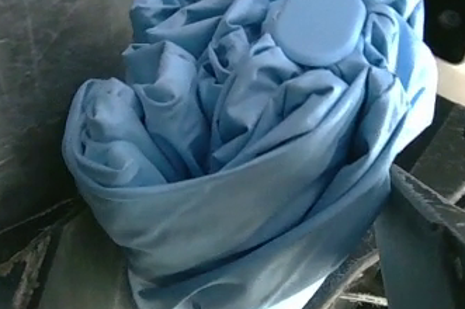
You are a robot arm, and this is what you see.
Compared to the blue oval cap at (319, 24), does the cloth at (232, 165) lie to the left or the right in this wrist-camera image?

Left

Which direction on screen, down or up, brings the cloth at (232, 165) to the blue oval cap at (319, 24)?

Up

